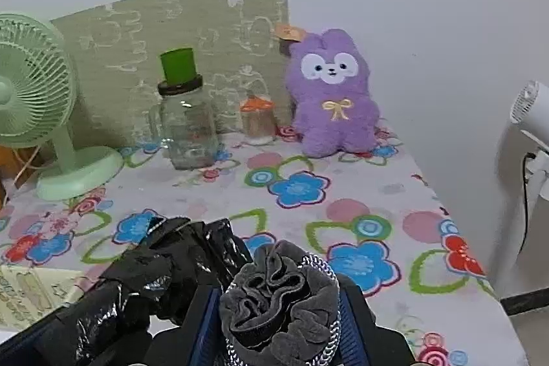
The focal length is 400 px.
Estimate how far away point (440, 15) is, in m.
0.638
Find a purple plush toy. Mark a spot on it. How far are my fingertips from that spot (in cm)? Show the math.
Where the fingertips would meet: at (280, 306), depth ≈ 12.9 cm
Purple plush toy: at (336, 114), depth ≈ 58.7 cm
Forward = object depth − fingertip depth = 58.7 − 12.9 = 45.8 cm
Right of the fingertips ≈ 8.8 cm
Down from the fingertips ≈ -16.1 cm
Straight-line distance = √(forward² + right² + down²) = √(45.8² + 8.8² + (-16.1)²) = 49.3 cm
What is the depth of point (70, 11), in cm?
60.8
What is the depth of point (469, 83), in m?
0.706
